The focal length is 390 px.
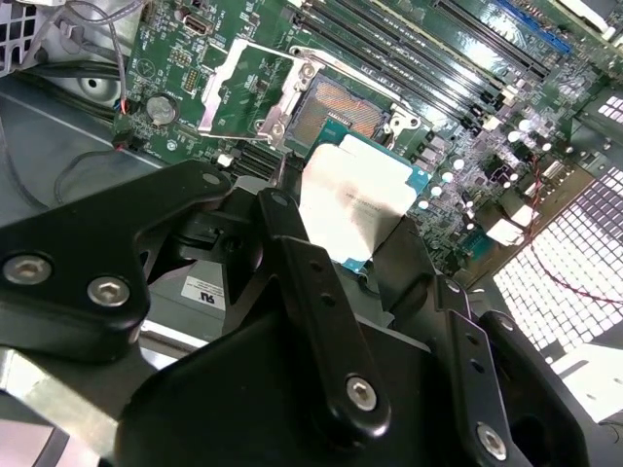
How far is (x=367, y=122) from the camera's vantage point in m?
0.274

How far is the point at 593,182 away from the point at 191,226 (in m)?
0.273

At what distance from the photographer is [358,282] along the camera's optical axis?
1.051 ft

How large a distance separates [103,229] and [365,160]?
9.5cm

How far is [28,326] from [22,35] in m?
0.276

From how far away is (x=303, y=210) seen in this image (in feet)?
0.489

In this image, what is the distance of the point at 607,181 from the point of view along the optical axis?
0.249 m

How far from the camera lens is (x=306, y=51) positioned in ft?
0.813

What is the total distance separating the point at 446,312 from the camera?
0.338 ft

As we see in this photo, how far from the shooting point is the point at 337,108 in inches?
10.57

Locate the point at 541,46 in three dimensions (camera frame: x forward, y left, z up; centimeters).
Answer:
(23.9, -14.5, 11.6)

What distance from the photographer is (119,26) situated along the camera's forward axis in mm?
258

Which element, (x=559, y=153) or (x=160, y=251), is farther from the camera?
(x=559, y=153)

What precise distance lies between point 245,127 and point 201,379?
243 millimetres

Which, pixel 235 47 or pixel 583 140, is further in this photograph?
pixel 583 140

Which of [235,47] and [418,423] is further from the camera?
[235,47]

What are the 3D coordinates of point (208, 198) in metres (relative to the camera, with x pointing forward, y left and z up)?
(0.100, 0.026, 0.008)
